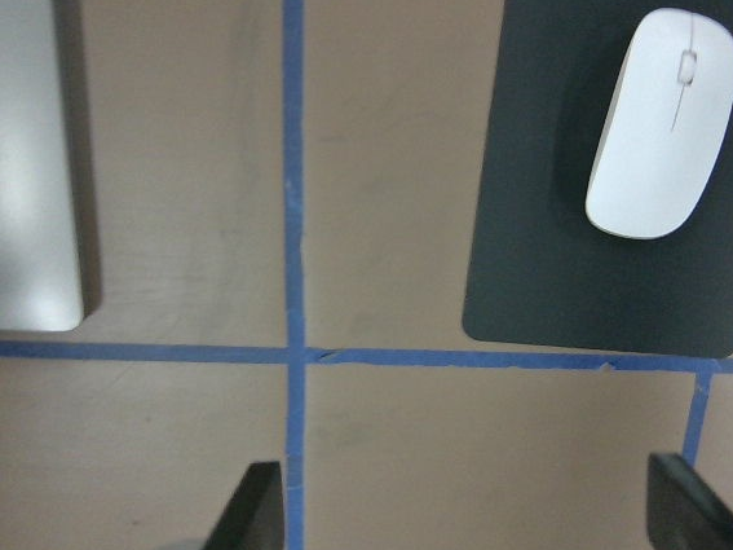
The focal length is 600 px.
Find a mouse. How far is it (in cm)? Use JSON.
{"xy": [670, 108], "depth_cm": 29.4}
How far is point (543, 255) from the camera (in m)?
0.327
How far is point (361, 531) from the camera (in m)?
0.364
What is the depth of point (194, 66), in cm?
28.7
